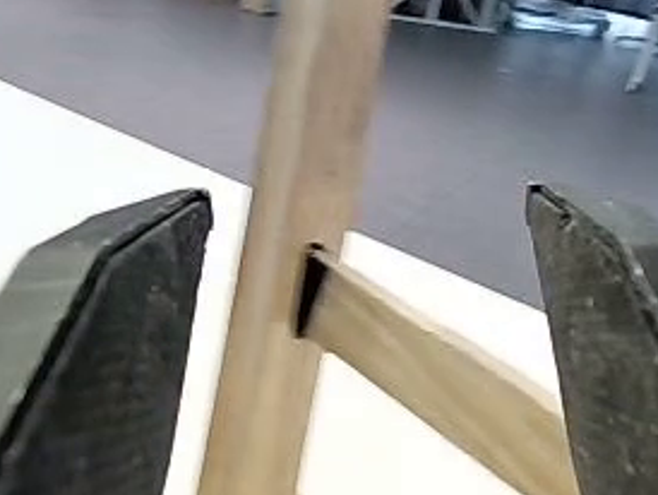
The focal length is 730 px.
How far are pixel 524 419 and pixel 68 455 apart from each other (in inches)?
5.42

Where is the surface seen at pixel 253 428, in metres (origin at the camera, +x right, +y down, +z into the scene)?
(-0.022, 0.052, 0.221)

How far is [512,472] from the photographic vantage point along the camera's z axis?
187mm

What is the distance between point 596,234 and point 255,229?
138 millimetres

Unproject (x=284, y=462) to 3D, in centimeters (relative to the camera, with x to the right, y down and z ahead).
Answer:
(-1.4, 6.6, 23.6)

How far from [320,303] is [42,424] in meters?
0.153

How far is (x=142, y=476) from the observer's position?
0.267ft

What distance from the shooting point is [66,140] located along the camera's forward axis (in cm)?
65.4

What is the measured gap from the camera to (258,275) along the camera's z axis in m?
0.210

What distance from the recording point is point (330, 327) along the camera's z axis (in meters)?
0.212

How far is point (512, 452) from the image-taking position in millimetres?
185

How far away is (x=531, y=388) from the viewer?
183 millimetres

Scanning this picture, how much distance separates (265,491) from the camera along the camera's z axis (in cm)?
23.3

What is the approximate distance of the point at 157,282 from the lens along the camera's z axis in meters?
0.085

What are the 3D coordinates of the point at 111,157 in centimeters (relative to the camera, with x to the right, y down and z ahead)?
(-19.1, -8.0, 63.9)
